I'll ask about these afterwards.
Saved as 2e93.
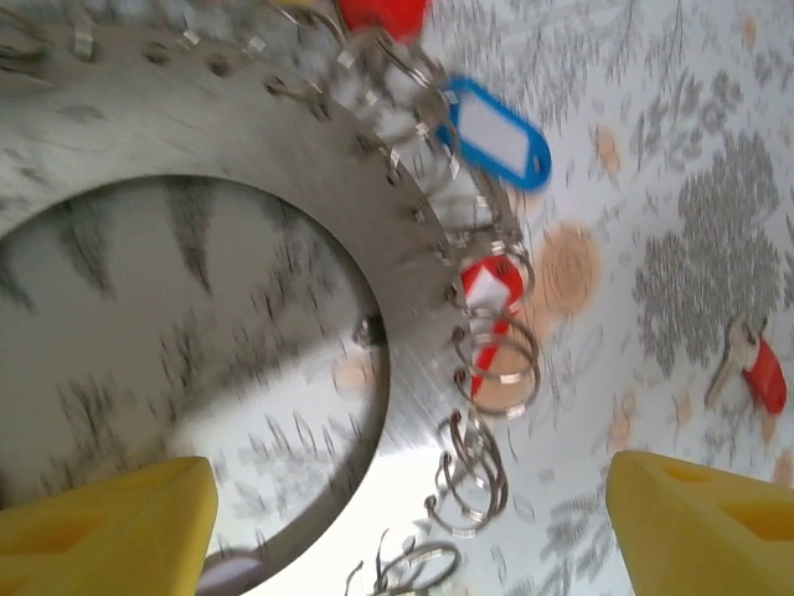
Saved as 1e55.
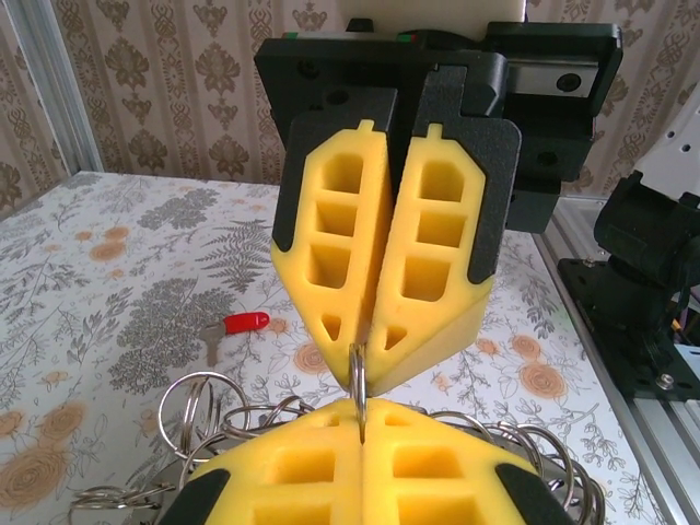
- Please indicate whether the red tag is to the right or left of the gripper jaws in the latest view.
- left
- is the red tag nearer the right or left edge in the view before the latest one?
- right
